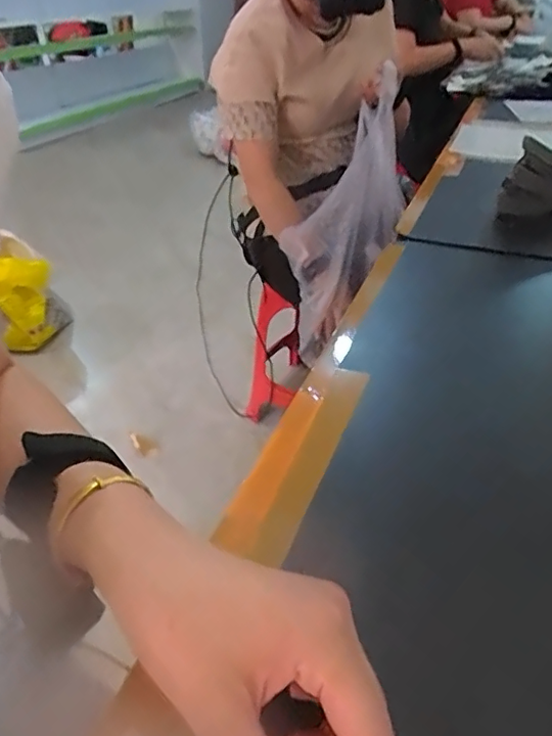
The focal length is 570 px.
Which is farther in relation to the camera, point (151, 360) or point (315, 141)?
point (151, 360)

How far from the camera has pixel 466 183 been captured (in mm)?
929

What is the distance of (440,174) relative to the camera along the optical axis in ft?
3.29

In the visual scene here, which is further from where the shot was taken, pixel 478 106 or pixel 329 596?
pixel 478 106

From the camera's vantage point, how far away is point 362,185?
1.04 m

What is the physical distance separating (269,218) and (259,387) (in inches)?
23.05

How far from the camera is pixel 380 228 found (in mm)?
1011

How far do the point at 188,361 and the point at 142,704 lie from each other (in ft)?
5.88

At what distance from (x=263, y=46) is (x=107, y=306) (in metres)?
1.29

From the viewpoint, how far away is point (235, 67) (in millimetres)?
1049

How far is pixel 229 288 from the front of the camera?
1.87 meters

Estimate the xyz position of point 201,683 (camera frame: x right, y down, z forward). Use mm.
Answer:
(-26, 111, 202)

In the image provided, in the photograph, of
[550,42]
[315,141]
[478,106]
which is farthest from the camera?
[550,42]

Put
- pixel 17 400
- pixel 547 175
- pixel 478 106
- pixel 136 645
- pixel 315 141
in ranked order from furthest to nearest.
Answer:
pixel 478 106, pixel 315 141, pixel 547 175, pixel 17 400, pixel 136 645

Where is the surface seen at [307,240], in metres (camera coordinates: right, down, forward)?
(0.058, -0.235, 1.061)

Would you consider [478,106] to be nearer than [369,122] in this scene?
No

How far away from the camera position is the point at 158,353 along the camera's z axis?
6.675 ft

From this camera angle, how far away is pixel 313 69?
1.12 metres

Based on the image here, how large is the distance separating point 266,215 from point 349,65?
33.1 centimetres

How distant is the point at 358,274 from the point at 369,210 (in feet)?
0.39

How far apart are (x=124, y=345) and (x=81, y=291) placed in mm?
271

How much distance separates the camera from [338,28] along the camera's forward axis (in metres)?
1.11

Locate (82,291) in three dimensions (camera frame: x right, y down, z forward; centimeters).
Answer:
(-71.3, -28.0, 211.6)
